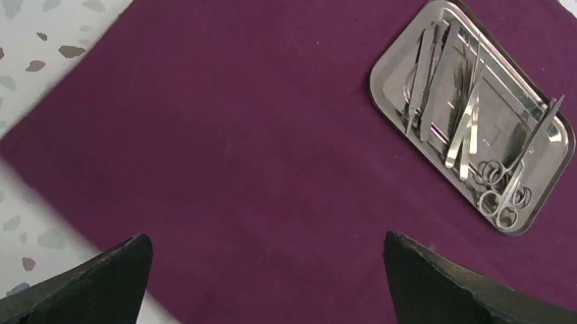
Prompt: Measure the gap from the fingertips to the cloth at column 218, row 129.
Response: about 21.7 centimetres

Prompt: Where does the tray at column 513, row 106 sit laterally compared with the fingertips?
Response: 26.2 centimetres right

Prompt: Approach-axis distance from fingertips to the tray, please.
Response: about 27.1 centimetres

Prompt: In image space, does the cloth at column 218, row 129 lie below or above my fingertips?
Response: above

